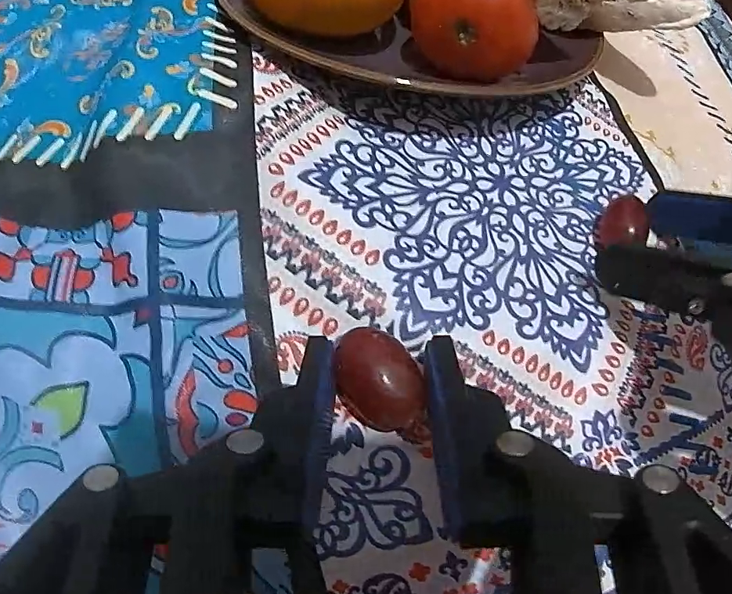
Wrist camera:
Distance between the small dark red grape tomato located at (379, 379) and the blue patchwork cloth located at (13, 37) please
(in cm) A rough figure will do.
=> 20 centimeters
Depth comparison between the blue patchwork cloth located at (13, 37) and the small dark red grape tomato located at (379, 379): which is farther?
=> The blue patchwork cloth
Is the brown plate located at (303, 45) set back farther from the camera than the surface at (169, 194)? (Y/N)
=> Y
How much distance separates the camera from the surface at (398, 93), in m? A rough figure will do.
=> 0.18 meters
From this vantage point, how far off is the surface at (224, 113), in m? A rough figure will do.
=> 0.15 meters
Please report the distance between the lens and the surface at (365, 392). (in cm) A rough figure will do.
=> 12 centimeters
